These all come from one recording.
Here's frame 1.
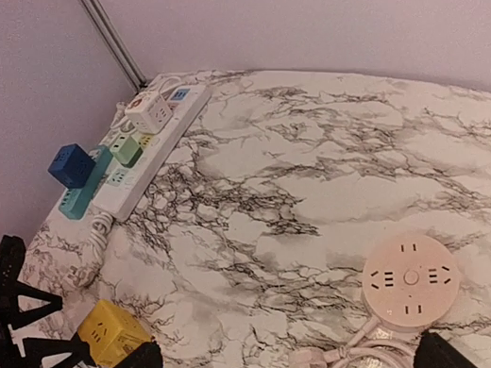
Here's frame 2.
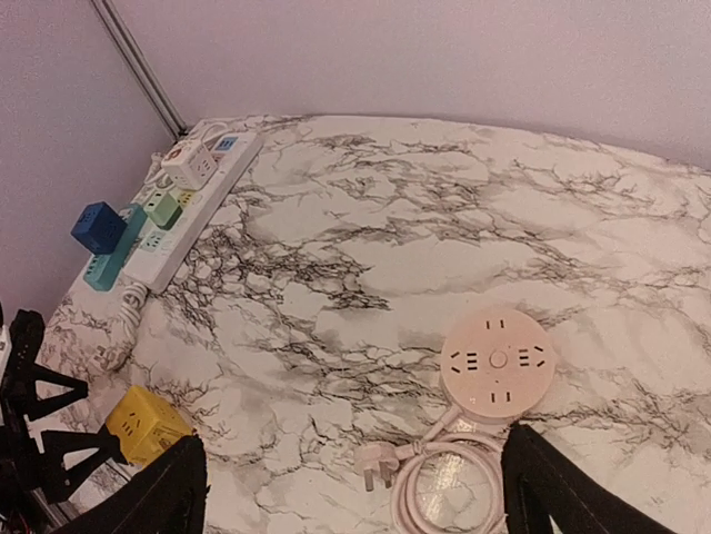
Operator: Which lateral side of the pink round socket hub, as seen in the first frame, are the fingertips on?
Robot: left
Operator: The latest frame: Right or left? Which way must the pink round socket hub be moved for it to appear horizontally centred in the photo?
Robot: left
